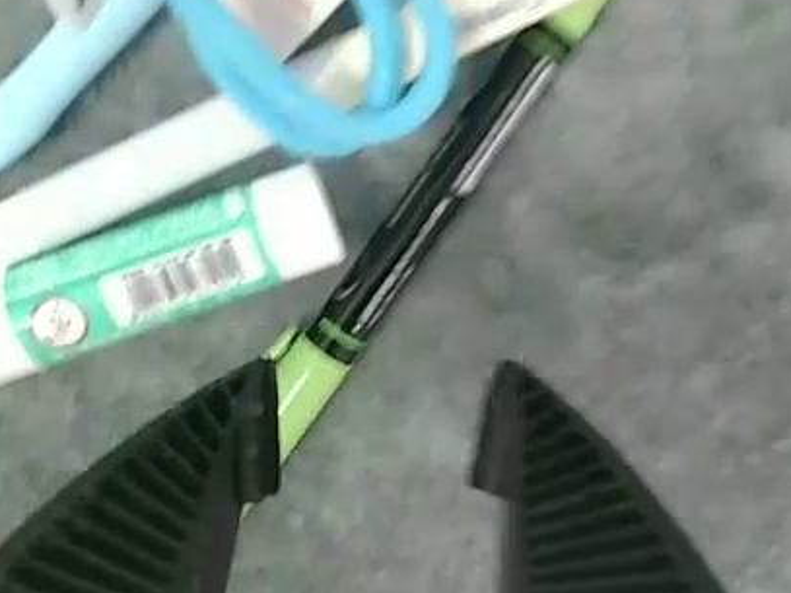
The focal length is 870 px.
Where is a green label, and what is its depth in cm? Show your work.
Pixel: (170, 267)
Opposite edges: (13, 321), (259, 235)
Size in the image = sqrt((259 - 13)**2 + (321 - 235)**2) = 261 px
True size ~ 4.7 cm
Depth = focal length * true size / size in the image = 870 * 4.7 / 261 = 15.7 cm
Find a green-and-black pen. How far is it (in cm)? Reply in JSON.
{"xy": [317, 358], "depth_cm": 17.0}
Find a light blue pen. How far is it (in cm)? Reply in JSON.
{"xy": [28, 102], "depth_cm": 15.9}
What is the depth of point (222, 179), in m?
0.169
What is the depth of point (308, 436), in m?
0.184
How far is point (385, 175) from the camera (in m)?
0.170
